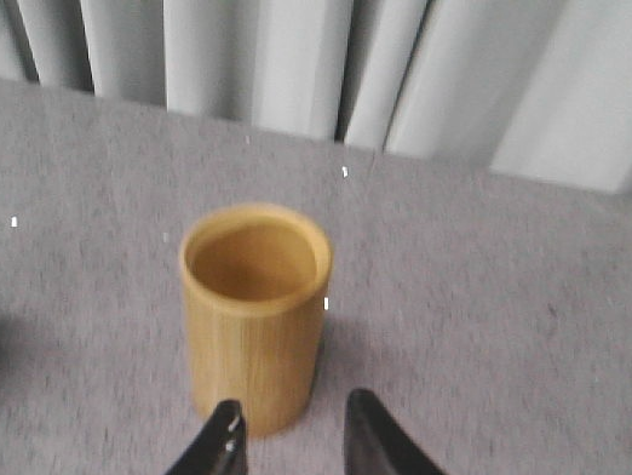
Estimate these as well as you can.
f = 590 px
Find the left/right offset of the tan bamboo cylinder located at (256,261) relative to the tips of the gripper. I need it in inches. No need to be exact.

1 to the left

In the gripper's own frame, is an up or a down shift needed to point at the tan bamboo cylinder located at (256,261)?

down

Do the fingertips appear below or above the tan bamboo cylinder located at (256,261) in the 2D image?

below

